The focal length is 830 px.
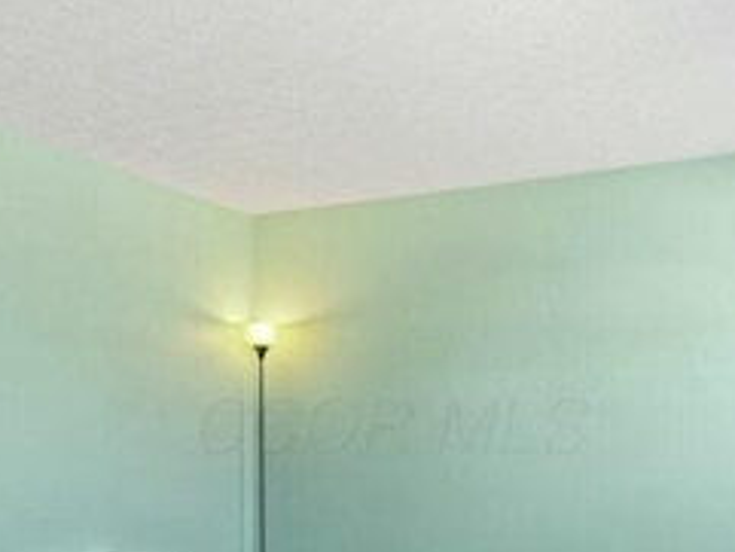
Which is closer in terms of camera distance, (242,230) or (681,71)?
(681,71)

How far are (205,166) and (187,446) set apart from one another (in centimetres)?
134

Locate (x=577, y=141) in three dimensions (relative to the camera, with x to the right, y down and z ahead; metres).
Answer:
(0.86, -0.51, 3.49)

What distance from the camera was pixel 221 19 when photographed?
98.7 inches

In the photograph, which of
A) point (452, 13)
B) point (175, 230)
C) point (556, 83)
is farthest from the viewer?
point (175, 230)

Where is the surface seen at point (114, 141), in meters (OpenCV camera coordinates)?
(-1.01, -0.51, 3.52)

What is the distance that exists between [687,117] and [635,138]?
276 mm

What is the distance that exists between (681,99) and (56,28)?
2.04 meters

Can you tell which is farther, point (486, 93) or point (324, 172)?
point (324, 172)

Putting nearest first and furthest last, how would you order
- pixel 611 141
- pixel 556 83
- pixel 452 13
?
pixel 452 13 < pixel 556 83 < pixel 611 141

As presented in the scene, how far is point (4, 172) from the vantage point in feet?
11.0

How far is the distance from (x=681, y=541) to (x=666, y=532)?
0.07 m

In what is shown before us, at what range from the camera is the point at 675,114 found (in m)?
3.16

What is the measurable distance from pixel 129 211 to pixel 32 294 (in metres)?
0.69

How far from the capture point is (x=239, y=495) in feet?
14.3

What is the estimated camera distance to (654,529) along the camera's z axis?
3.46 meters

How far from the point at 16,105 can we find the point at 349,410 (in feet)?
6.79

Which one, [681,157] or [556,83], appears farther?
[681,157]

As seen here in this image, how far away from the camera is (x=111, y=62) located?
280cm

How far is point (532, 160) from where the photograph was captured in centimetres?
373

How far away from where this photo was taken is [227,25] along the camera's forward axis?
100 inches

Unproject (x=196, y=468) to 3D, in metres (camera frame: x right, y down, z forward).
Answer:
(-0.86, 0.98, 4.09)

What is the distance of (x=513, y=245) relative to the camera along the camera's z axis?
4.00 m
